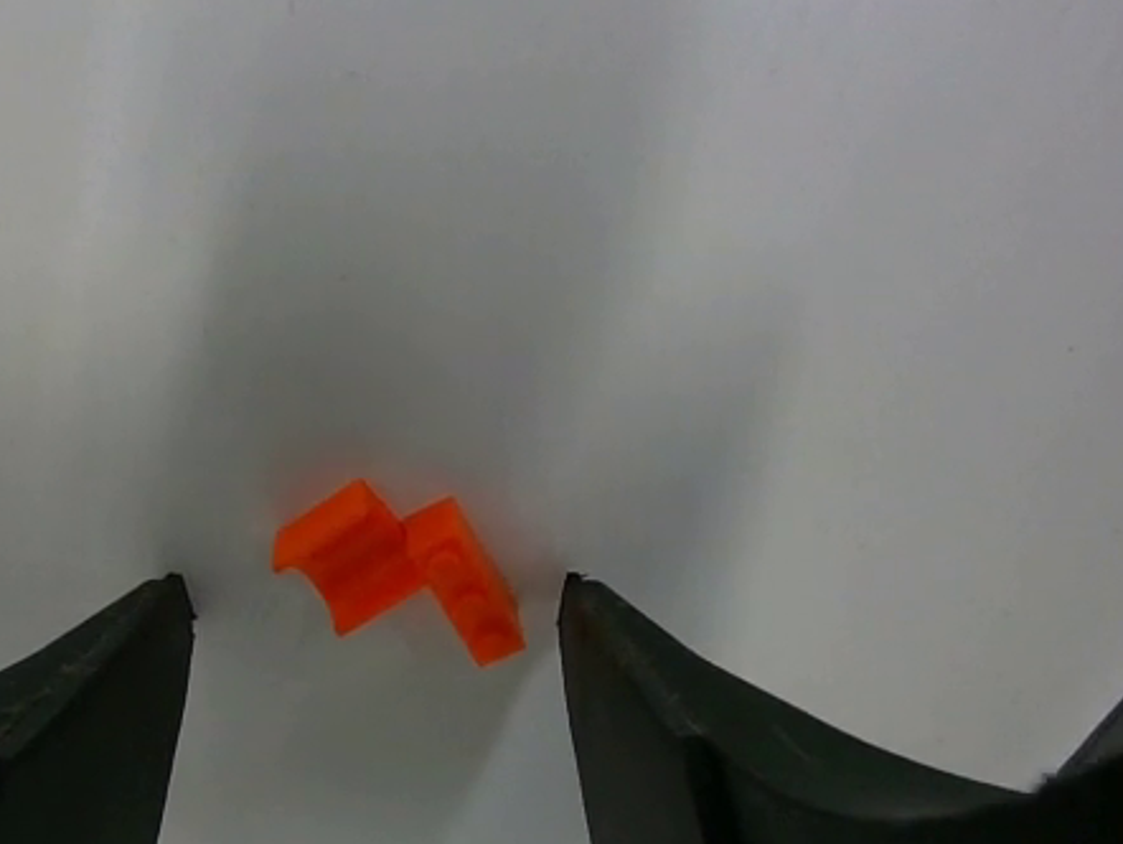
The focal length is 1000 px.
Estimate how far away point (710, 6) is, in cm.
11.3
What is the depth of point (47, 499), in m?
0.141
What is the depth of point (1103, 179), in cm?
12.5
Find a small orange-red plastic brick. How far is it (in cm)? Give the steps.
Location: (461, 573)
Opposite edges: (422, 511), (508, 655)
Apparent size = √((508 − 422)² + (655 − 511)²) = 168 px
Real size ≈ 2.6 cm
Depth = focal length × real size ÷ apparent size = 1000 × 2.6 ÷ 168 = 15.5 cm
